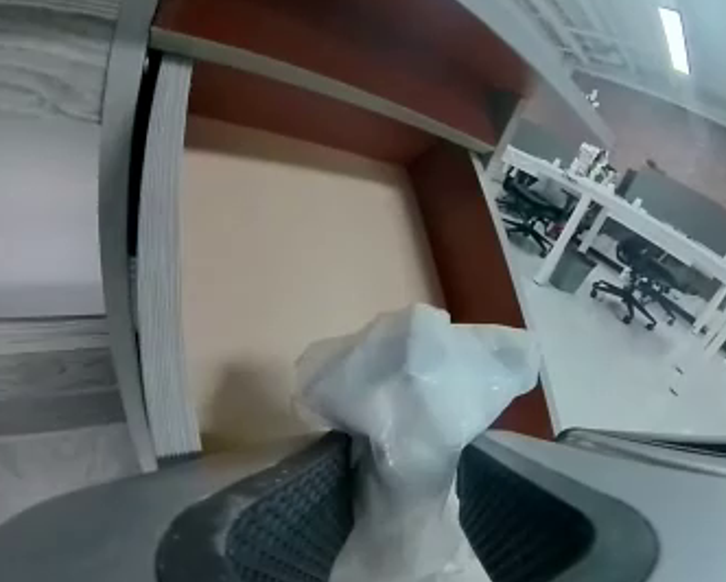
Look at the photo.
Straight-line distance, the spot at 606,410 to the open drawer at 294,283? Answer: approx. 163.7 centimetres
I'd like the distance from the camera to the open drawer at 294,283. Answer: approx. 16.9 centimetres
Depth order question: does the spot at 151,84 come after the spot at 622,327 going away from the camera? Answer: no
Estimate the true distance between the spot at 622,327 and the spot at 512,101. Answer: approx. 266.8 centimetres
Which one is more distant from the lens: the spot at 606,410 or the spot at 661,20? Answer: the spot at 661,20
